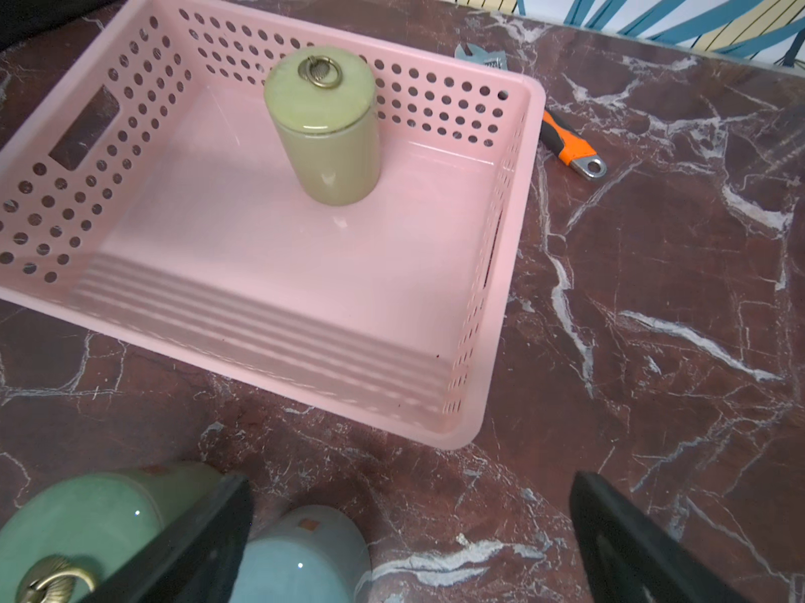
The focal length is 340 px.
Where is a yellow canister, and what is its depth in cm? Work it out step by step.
Position in the image: (319, 86)
Endpoints: (283, 144), (373, 107)
Span in pixels = sqrt((373 - 283)**2 + (144 - 107)**2) = 97 px
True span ~ 7.1 cm
Depth = focal length * true span / span in pixels = 340 * 7.1 / 97 = 24.9 cm
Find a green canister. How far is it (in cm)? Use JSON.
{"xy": [94, 518], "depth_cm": 15.4}
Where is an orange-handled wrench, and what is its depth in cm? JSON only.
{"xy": [574, 152], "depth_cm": 32.5}
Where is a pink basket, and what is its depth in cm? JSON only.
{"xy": [138, 220], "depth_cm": 30.1}
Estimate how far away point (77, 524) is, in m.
0.152
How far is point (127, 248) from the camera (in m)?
0.292
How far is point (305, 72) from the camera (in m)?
0.233
